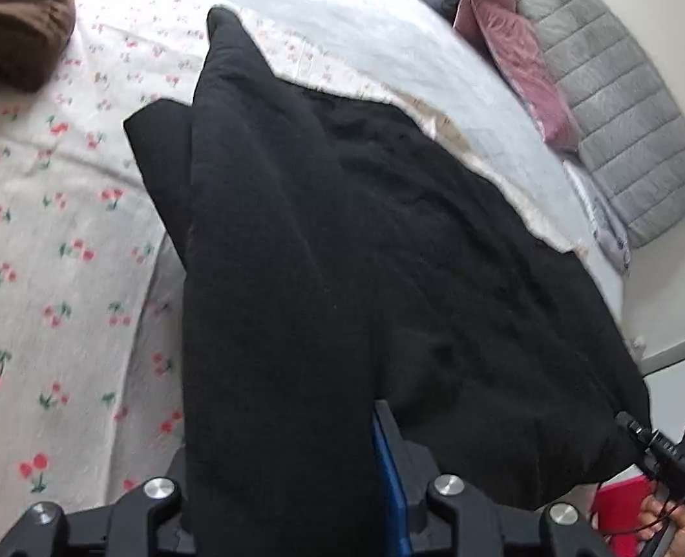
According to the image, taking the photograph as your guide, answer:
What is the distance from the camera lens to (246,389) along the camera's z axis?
10.0 cm

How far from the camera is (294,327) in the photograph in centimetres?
11.8

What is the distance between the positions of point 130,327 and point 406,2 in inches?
52.31

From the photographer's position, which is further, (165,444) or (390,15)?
(390,15)

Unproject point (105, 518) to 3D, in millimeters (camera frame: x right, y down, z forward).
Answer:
(-48, 49, 60)

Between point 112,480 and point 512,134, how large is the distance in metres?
1.060

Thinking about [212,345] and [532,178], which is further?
[532,178]

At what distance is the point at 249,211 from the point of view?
12.9 centimetres

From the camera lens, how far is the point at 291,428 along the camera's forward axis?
0.102 meters

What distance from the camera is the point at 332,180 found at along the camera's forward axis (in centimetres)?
17.3

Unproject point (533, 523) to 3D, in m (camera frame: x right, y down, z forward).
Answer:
(0.043, 0.050, 0.066)

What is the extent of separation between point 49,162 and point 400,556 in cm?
24.7

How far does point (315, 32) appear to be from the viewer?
49.8cm

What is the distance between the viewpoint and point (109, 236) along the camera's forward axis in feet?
0.618

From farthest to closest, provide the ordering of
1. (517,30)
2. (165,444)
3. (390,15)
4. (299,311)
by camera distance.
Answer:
(517,30), (390,15), (165,444), (299,311)

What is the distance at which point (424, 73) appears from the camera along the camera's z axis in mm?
704

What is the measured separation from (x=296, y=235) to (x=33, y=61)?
0.227 m

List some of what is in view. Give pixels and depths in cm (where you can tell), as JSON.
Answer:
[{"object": "black garment", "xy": [380, 267]}, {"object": "bed", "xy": [13, 267], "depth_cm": 14.6}]
